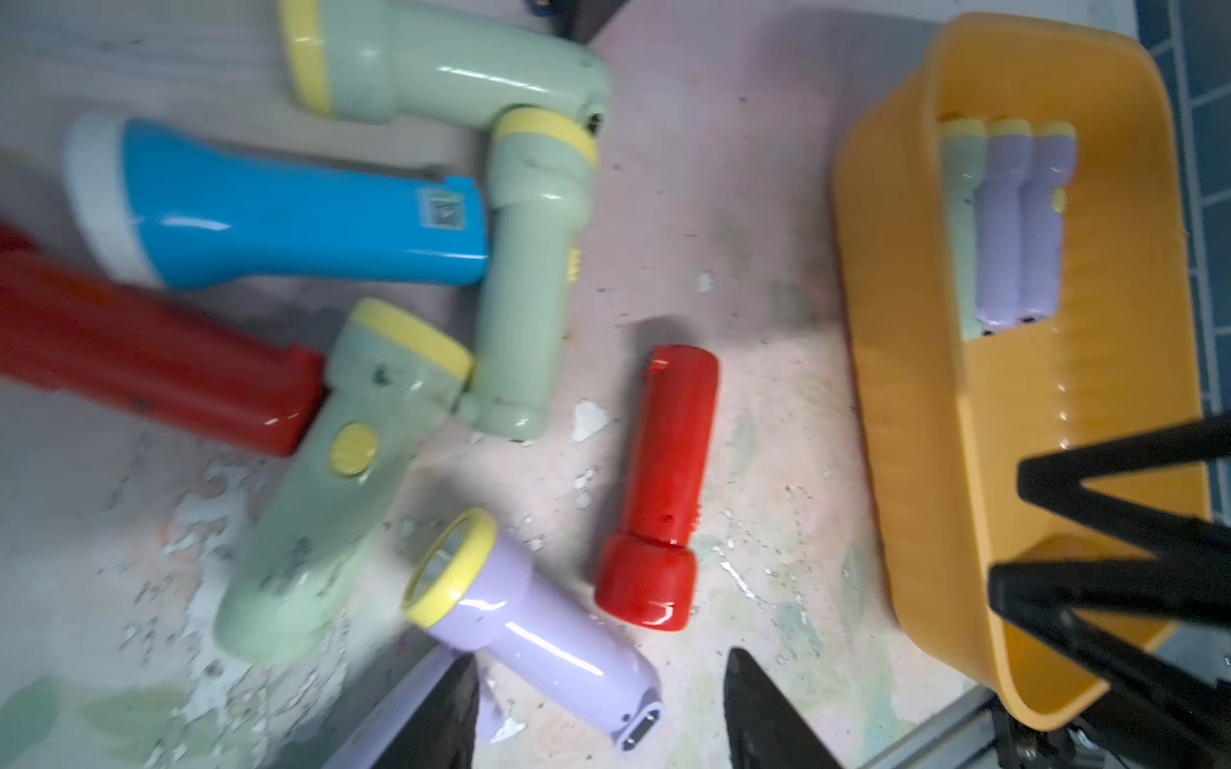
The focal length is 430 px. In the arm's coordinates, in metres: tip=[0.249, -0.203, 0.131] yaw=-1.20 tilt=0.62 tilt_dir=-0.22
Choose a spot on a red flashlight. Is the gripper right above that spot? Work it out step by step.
Red flashlight: at (654, 486)
Spot straight below the gripper: (524, 553)
Gap right in the image ≈ 0.059 m
Gap up in the image ≈ 0.022 m
Image right, in the arm's axes = (cos(yaw), sin(yaw)) = (cos(-1.20), sin(-1.20)) = (0.362, -0.932)
Image up, in the arm's axes = (-sin(yaw), cos(yaw)) = (0.932, 0.362)
Move = gap right × image right + gap up × image up = 0.059 × (0.362, -0.932) + 0.022 × (0.932, 0.362) = (0.042, -0.047) m
Goal = tip + move = (0.249, -0.203) + (0.042, -0.047) = (0.291, -0.250) m
Distance to move = √(0.042² + (-0.047)²) = 0.063 m
Lined up (within 0.02 m)? 0.063 ≥ 0.02, so no
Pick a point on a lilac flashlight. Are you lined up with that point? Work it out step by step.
Lilac flashlight: at (526, 625)
Spot straight below the gripper: (524, 553)
Gap right in the image ≈ 0.001 m
Gap up in the image ≈ -0.025 m
Image right, in the arm's axes = (cos(yaw), sin(yaw)) = (cos(-1.20), sin(-1.20)) = (0.362, -0.932)
Image up, in the arm's axes = (-sin(yaw), cos(yaw)) = (0.932, 0.362)
Move = gap right × image right + gap up × image up = 0.001 × (0.362, -0.932) + (-0.025) × (0.932, 0.362) = (-0.023, -0.010) m
Goal = tip + move = (0.249, -0.203) + (-0.023, -0.010) = (0.226, -0.213) m
Distance to move = √((-0.023)² + (-0.010)²) = 0.025 m
Lined up (within 0.02 m)? 0.025 ≥ 0.02, so no
